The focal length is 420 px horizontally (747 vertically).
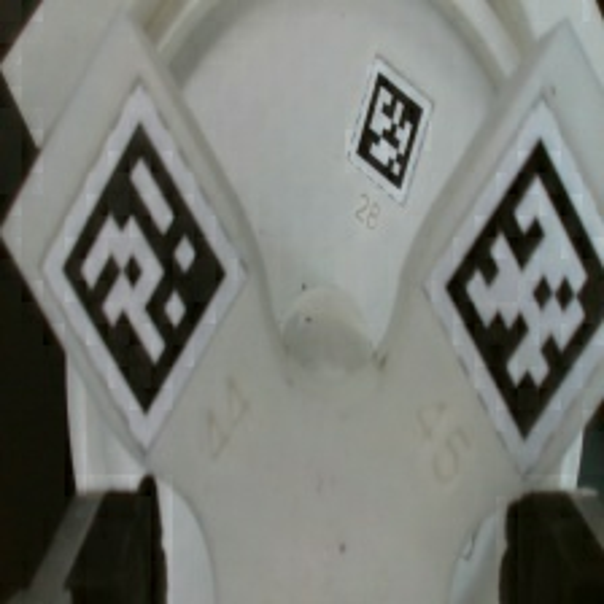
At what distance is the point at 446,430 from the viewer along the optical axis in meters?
0.07

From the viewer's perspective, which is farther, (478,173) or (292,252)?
(292,252)

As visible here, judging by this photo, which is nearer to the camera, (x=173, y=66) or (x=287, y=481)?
(x=287, y=481)

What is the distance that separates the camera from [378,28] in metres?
0.17

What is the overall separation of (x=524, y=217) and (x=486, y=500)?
0.087 ft

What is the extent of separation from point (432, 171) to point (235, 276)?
126 mm

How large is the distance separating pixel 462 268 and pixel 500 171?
0.034ft

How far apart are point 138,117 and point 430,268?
0.161ft

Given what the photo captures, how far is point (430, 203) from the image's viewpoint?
177 mm

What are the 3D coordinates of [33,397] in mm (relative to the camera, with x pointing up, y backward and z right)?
(-24, -184, -117)

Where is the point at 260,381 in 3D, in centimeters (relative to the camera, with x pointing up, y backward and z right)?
(-0.8, -7.1, -0.8)

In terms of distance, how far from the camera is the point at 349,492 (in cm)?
7.1

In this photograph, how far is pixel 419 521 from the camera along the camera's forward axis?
71 millimetres

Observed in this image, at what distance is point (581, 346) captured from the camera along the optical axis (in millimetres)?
69

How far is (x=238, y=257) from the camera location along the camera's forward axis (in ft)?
0.23

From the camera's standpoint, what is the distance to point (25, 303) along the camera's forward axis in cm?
18.1

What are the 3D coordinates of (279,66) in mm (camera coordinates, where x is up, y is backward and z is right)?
(52, -171, -11)

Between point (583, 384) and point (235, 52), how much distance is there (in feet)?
0.46

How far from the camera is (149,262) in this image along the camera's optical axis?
70 millimetres

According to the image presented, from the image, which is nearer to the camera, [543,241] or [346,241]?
[543,241]
